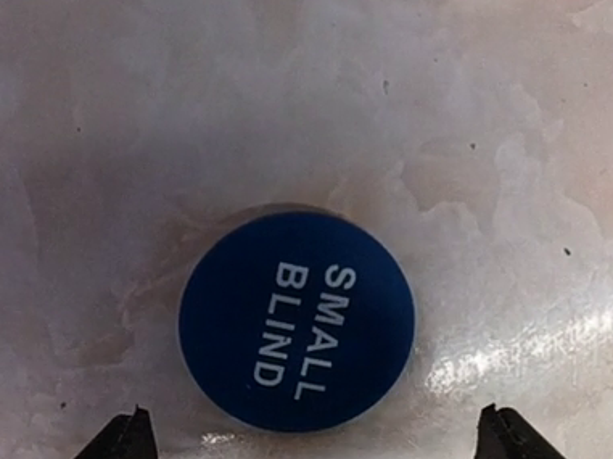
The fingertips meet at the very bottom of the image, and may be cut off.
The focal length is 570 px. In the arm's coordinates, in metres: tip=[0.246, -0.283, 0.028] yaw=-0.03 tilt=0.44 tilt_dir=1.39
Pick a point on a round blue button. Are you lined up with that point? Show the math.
Round blue button: pixel (296, 324)
Where the gripper would land: (307, 397)
Gap right in the picture: about -0.002 m
Gap up in the picture: about 0.016 m
Picture right, in the arm's axes = (cos(yaw), sin(yaw)) = (cos(-0.03), sin(-0.03)) = (1.000, -0.030)
Picture up, in the arm's axes = (-sin(yaw), cos(yaw)) = (0.030, 1.000)
Move = gap right * picture right + gap up * picture up = -0.002 * (1.000, -0.030) + 0.016 * (0.030, 1.000) = (-0.002, 0.016) m
Goal = tip + move = (0.246, -0.283) + (-0.002, 0.016) = (0.244, -0.267) m
Length of the move = sqrt((-0.002)^2 + 0.016^2) = 0.016 m
Lined up (within 0.02 m)? 0.016 < 0.02, so yes
